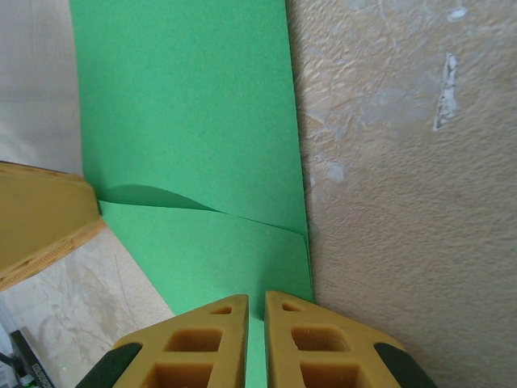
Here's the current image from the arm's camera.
For the TCP to aim directly at the paper near (186, 105), the required in-plane correction is one inch left and two inches up.
Moving straight along its axis, the tool tip reaches the level of the paper near (186, 105) after one inch.
